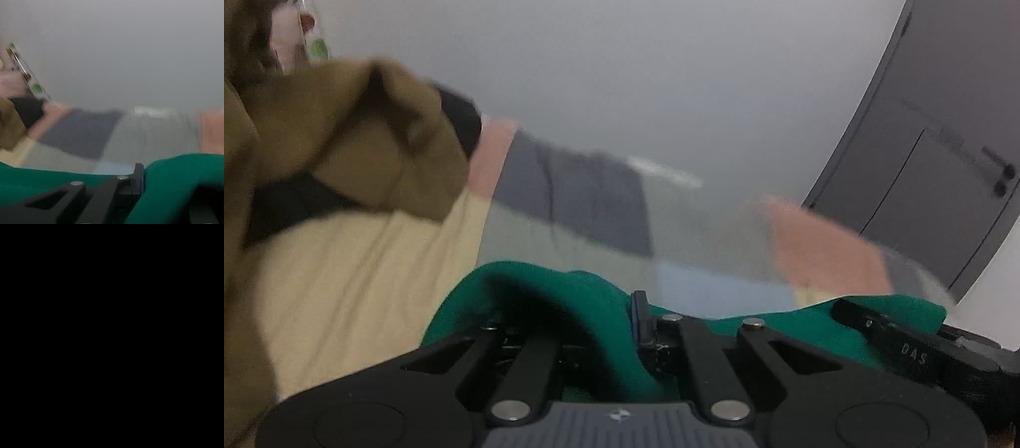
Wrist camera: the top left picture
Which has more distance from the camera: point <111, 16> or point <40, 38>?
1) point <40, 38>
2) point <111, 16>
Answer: 1
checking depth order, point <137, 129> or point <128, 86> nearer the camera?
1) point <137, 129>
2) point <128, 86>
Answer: 1
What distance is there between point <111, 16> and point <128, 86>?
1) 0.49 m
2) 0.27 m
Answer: 1
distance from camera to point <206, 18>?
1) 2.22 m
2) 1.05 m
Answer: 2
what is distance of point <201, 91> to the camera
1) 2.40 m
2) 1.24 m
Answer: 2
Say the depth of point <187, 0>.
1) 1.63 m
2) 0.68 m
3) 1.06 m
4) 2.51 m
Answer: 3
